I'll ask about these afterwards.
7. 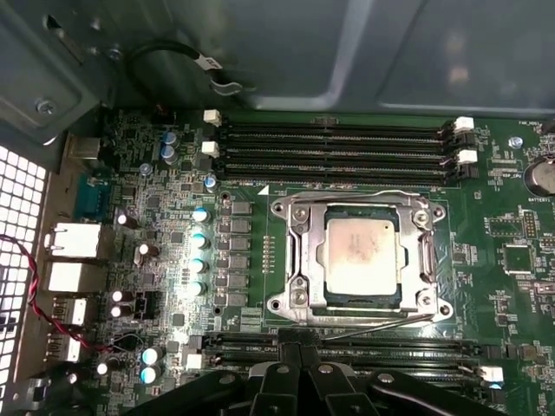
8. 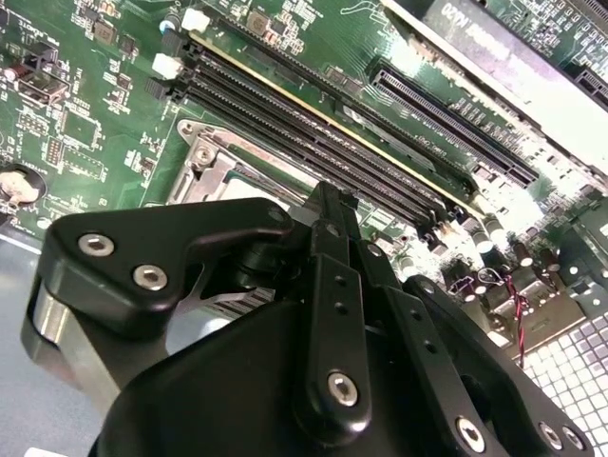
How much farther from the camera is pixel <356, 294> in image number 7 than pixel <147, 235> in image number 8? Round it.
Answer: 0.11 m
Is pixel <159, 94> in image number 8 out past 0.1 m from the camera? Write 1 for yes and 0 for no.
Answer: 1
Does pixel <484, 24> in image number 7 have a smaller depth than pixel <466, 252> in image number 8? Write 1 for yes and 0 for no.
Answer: 1
